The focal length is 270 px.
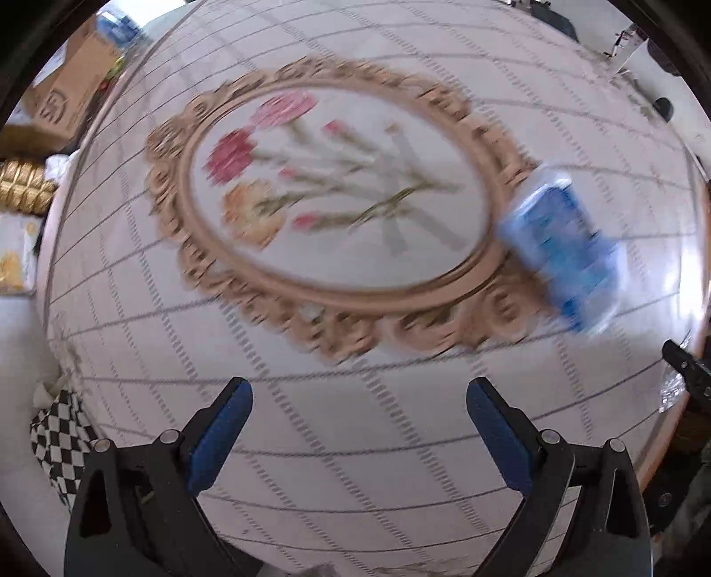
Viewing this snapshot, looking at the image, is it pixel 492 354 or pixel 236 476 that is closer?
pixel 492 354

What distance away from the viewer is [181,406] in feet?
0.520

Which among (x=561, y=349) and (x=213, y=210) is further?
(x=213, y=210)

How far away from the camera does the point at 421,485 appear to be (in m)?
0.138

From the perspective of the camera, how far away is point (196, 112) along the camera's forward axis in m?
0.153

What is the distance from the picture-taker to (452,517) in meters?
0.136

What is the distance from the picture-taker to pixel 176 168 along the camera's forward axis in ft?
0.508

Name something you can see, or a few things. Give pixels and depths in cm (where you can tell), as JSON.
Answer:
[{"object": "cardboard box", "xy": [73, 104]}, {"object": "whole floral medallion", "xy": [338, 209], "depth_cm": 14.0}, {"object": "checkered cloth", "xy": [56, 448]}]

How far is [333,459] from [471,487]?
9.1 centimetres

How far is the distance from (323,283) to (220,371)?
87mm

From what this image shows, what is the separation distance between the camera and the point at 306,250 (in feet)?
0.469

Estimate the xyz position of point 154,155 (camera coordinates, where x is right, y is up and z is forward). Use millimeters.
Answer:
(-173, 124, 159)

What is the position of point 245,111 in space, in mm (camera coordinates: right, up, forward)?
(-79, 134, 147)

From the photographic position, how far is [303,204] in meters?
0.142

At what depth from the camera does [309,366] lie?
0.474ft

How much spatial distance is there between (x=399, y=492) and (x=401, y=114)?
23.3cm

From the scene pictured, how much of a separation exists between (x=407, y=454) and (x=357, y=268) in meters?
0.110
